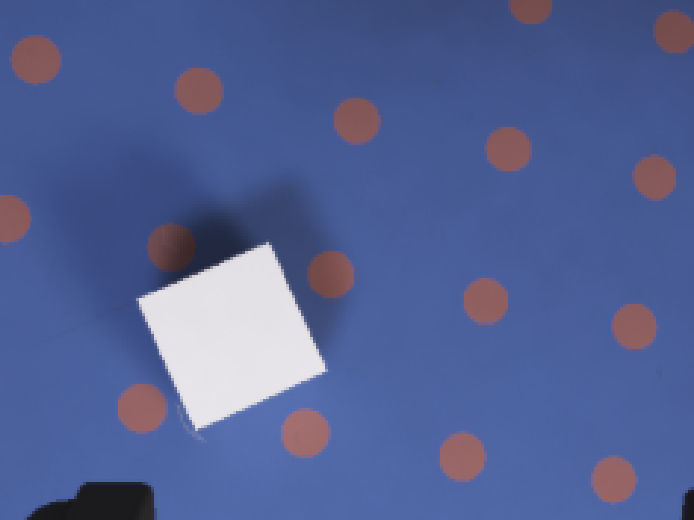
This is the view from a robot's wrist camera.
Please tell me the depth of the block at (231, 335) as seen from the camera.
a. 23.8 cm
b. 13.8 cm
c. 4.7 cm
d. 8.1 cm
a
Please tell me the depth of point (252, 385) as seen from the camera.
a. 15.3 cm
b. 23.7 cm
b
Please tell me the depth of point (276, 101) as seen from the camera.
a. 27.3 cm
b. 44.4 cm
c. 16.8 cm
a
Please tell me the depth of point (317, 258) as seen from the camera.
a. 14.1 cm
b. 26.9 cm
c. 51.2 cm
b
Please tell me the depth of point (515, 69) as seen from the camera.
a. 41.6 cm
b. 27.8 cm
b
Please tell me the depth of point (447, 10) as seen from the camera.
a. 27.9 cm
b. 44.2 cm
a
